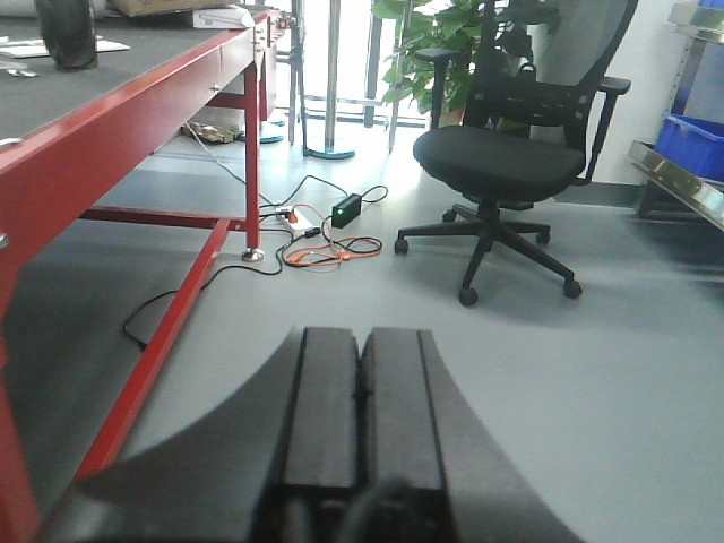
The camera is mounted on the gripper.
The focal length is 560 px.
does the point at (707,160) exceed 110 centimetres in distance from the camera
Yep.
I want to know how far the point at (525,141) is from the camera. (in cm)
It's roughly 184 centimetres from the lens.
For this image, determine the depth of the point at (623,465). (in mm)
The depth is 1228 millimetres.
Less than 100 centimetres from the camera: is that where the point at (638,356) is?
Nope.
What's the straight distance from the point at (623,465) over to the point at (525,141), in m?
About 1.02 metres apart.
